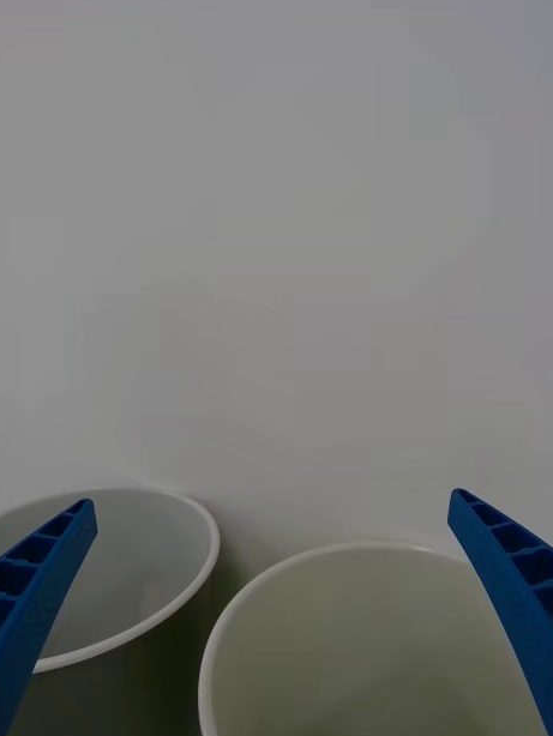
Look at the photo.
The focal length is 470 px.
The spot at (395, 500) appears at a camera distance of 12 inches.
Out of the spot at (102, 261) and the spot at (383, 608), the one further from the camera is the spot at (102, 261).
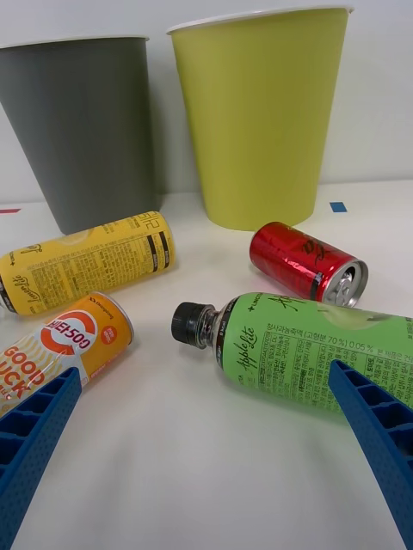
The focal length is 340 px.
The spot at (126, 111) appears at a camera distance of 16 inches.
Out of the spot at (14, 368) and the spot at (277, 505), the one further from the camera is the spot at (14, 368).
